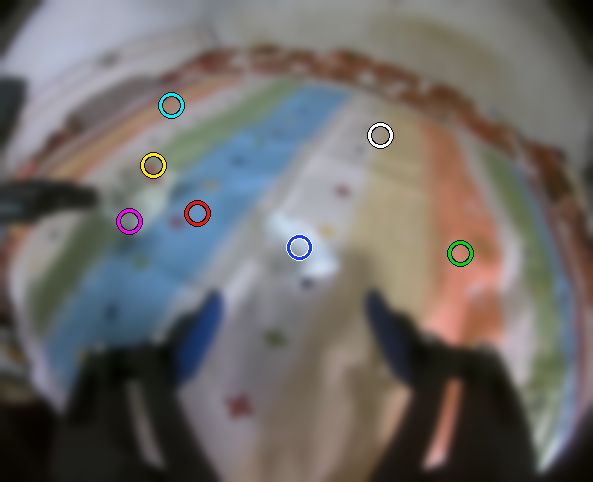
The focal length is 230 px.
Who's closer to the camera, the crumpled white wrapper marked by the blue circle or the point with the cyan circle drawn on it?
crumpled white wrapper marked by the blue circle

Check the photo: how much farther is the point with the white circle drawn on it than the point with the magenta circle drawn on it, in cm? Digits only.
17.3

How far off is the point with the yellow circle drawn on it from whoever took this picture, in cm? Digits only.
20.0

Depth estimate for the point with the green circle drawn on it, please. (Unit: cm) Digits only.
20.4

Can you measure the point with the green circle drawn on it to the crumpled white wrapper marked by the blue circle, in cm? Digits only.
18.4

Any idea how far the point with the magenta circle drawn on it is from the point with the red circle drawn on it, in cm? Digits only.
7.7

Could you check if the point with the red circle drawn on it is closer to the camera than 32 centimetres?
yep

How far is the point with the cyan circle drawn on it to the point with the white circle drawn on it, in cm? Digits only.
51.7

